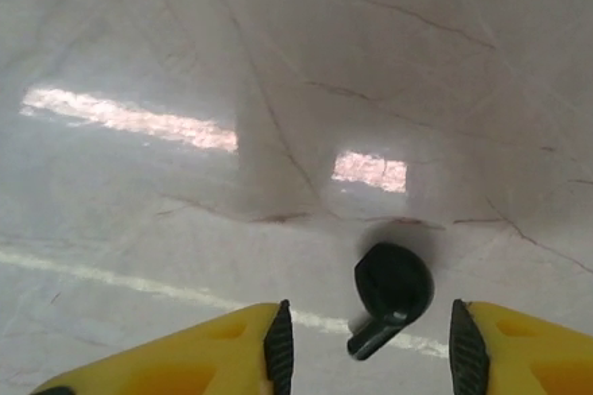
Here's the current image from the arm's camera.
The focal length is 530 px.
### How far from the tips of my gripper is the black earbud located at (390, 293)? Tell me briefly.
It measures 0.012 meters.

